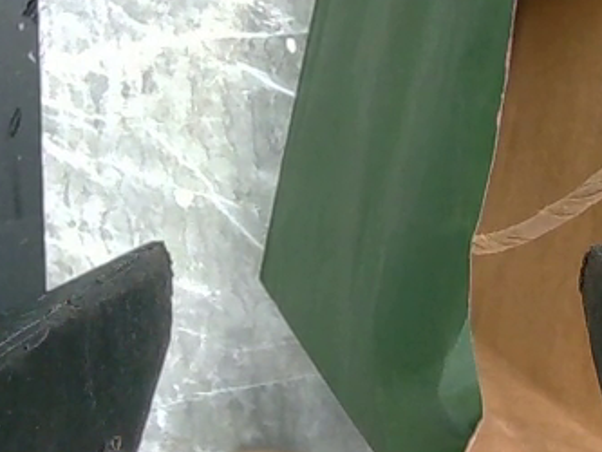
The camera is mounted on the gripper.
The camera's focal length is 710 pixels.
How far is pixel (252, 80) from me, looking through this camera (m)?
0.412 m
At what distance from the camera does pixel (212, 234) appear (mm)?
423 mm
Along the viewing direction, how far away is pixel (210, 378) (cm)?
43.7 cm
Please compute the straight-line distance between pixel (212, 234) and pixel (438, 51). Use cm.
25.1 cm
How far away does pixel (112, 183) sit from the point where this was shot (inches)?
16.1 in
